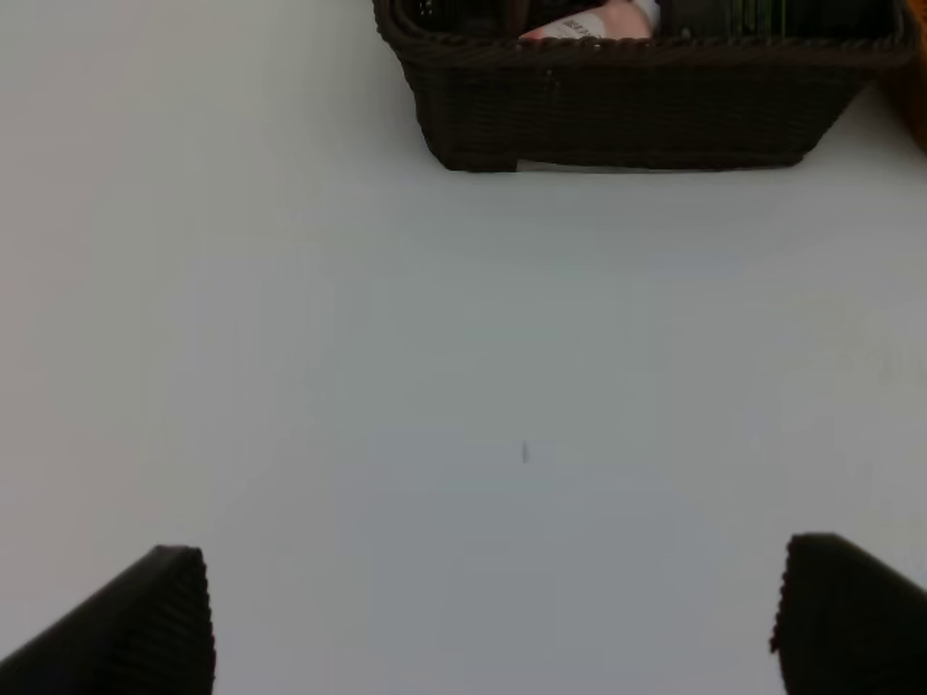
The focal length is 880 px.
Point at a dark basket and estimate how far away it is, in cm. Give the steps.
Position in the image: (638, 109)
Edge pixels: (410, 85), (865, 85)
Size in pixels = 865 - 410 = 455 px
Physical size ~ 24.3 cm
Distance from the camera = focal length * physical size / size in pixels = 880 * 24.3 / 455 = 47.0 cm
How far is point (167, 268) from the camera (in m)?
0.474
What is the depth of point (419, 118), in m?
0.512
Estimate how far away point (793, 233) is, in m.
0.516
